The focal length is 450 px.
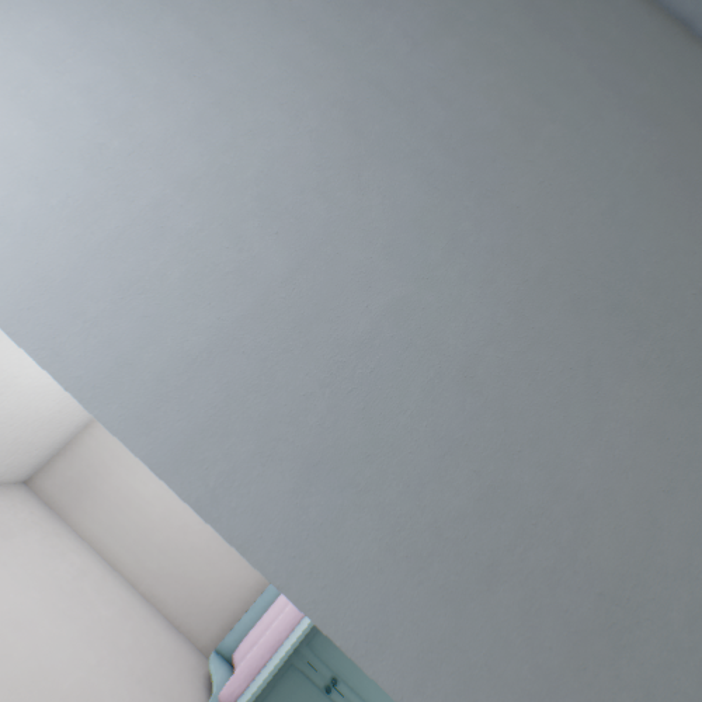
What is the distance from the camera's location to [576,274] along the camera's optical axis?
0.99 meters

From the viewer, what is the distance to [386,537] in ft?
2.71

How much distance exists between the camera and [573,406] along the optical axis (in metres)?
0.92

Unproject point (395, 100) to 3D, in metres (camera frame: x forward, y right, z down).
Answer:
(1.05, 0.11, -0.58)

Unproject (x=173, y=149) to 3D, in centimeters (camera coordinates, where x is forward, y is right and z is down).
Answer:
(96, -37, -42)

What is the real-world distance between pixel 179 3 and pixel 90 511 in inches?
109

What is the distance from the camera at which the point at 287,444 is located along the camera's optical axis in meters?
0.85

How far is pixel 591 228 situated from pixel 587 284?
0.14 metres

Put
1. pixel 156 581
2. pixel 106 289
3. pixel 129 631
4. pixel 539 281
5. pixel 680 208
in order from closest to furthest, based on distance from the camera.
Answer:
pixel 106 289 → pixel 539 281 → pixel 680 208 → pixel 129 631 → pixel 156 581

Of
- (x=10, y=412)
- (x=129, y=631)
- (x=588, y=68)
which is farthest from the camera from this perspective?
(x=129, y=631)

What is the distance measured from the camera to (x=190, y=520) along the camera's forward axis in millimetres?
2853

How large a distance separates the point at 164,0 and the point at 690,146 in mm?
1314

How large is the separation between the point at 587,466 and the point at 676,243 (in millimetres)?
592

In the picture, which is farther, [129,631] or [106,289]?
[129,631]

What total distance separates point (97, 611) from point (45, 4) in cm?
249

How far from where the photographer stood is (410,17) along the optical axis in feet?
3.64

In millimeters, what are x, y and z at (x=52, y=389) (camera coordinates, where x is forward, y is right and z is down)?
(2310, -1480, 195)

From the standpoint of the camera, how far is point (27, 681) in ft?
5.44

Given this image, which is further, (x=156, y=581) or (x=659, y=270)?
(x=156, y=581)

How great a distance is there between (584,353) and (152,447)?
0.89 meters

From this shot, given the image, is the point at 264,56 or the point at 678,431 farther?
the point at 264,56

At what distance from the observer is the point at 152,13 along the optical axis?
1033 millimetres

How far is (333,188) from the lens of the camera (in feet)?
3.22
